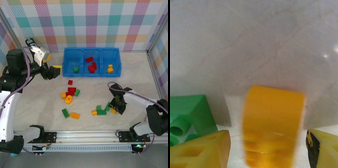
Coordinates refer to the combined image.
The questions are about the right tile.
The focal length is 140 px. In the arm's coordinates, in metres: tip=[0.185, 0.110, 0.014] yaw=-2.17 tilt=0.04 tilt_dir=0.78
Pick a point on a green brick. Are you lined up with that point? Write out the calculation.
Green brick: pixel (180, 119)
Where the gripper would land: (267, 136)
Offset right in the image ~ -0.045 m
Offset up in the image ~ 0.025 m
Image right, in the arm's axes = (cos(yaw), sin(yaw)) = (cos(-2.17), sin(-2.17)) = (-0.564, -0.826)
Image up, in the arm's axes = (-sin(yaw), cos(yaw)) = (0.826, -0.564)
Move = offset right * image right + offset up * image up = -0.045 * (-0.564, -0.826) + 0.025 * (0.826, -0.564) = (0.046, 0.023) m
New position = tip + move = (0.185, 0.110) + (0.046, 0.023) = (0.231, 0.133) m
Length of the move = sqrt(0.046**2 + 0.023**2) = 0.051 m
Lined up (within 0.02 m)? 0.051 >= 0.02, so no
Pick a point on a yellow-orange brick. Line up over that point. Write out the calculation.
Yellow-orange brick: pixel (272, 119)
Where the gripper would land: (267, 136)
Offset right in the image ~ 0.004 m
Offset up in the image ~ 0.024 m
Image right, in the arm's axes = (cos(yaw), sin(yaw)) = (cos(-2.17), sin(-2.17)) = (-0.564, -0.826)
Image up, in the arm's axes = (-sin(yaw), cos(yaw)) = (0.826, -0.564)
Move = offset right * image right + offset up * image up = 0.004 * (-0.564, -0.826) + 0.024 * (0.826, -0.564) = (0.018, -0.017) m
New position = tip + move = (0.185, 0.110) + (0.018, -0.017) = (0.203, 0.093) m
Length of the move = sqrt(0.018**2 + (-0.017)**2) = 0.025 m
Lined up already (within 0.02 m)? 0.025 >= 0.02, so no
